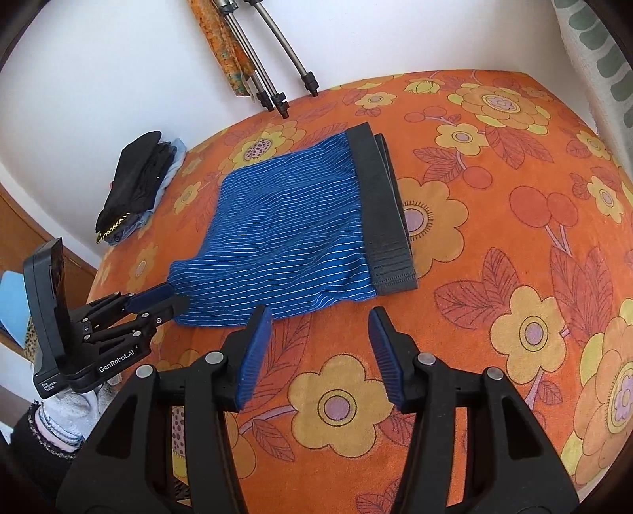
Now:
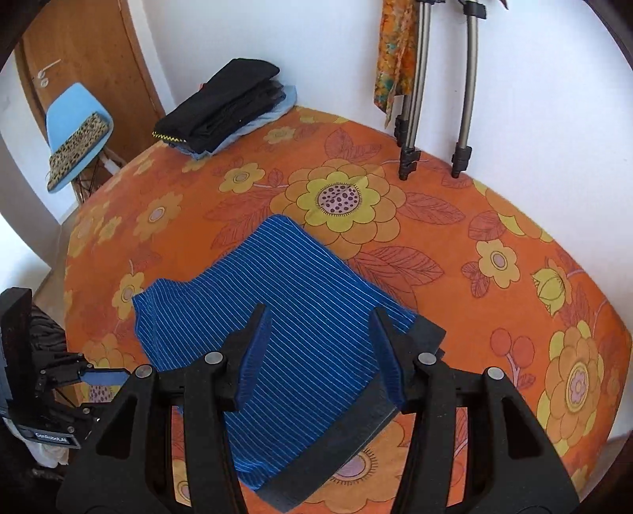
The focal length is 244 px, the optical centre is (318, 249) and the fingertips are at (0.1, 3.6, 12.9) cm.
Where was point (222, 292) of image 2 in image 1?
[226, 228]
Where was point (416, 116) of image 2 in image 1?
[267, 79]
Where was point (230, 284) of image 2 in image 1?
[228, 220]
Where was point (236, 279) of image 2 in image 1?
[229, 215]
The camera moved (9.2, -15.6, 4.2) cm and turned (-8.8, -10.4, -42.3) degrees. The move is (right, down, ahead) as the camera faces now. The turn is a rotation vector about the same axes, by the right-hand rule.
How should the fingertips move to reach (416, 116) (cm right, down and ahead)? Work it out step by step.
Same point in image 1: (267, 79)
Lens distortion: too large to triangulate
Estimated depth ≈ 23.7 cm
Right of the camera ≈ 11.5 cm
Down from the camera ≈ -15.6 cm
From the fingertips = (right, down, depth) - fingertips = (11.5, -15.6, 23.7) - (0.1, 3.6, 12.9) = (11.4, -19.2, 10.8) cm
Between the fingers? no
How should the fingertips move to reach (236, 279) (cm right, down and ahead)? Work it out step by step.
Same point in image 1: (229, 215)
Lens distortion: small
With the camera's turn undone = (229, 215) rotated by (8.8, 10.4, 42.3) degrees = (329, 144)
Shift in y = 144 - 279 = -135 px
Pixels from centre = 144 - 249 = -105 px
Depth = (focal length · move down - pixels from centre · move ahead) / shift = (244 · (-15.6) - (-105) · 4.2) / (-135) = (-3806.4 - (-441)) / (-135) = -3365.4 / (-135) = 24.9 cm
Right of the camera ≈ -8.7 cm
Down from the camera ≈ 3.2 cm
From the fingertips = (right, down, depth) - fingertips = (-8.7, 3.2, 24.9) - (0.1, 3.6, 12.9) = (-8.8, -0.4, 12.0) cm
Between the fingers? no
